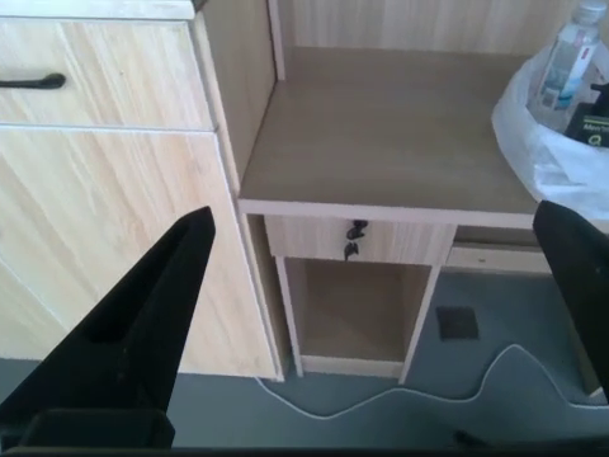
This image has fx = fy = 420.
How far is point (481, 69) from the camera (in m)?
0.730
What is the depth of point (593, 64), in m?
0.611
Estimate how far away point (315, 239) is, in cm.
59.1
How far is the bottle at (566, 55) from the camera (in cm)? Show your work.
Actual size ≈ 5.1 cm
Edge pixels: (552, 49), (588, 65)
Size in pixels = √((588 - 552)² + (65 - 49)²) = 39 px
Distance from the camera = focal length · actual size / size in pixels = 420 · 5.1 / 39 = 54.9 cm
